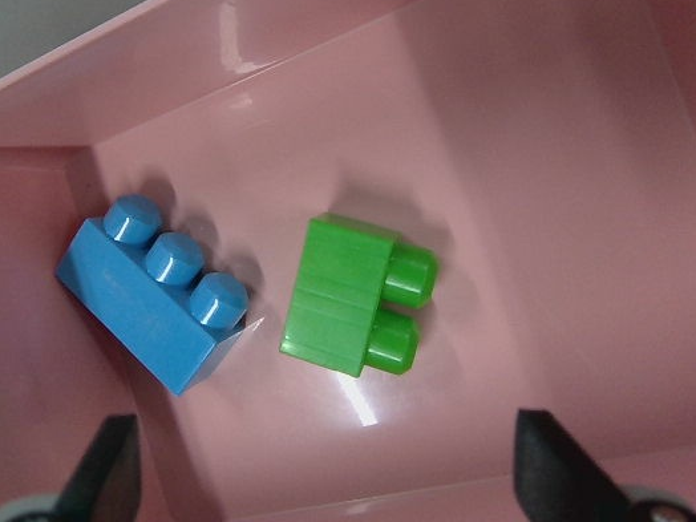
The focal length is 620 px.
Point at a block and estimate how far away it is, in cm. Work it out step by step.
Position in the image: (137, 279)
Opposite edges: (113, 332), (197, 245)
Size in pixels = sqrt((197 - 113)**2 + (332 - 245)**2) = 121 px
Real size ~ 6.1 cm
Depth = focal length * real size / size in pixels = 620 * 6.1 / 121 = 31.3 cm
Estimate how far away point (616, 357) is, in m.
0.264
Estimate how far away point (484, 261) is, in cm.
28.1
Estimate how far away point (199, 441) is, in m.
0.338
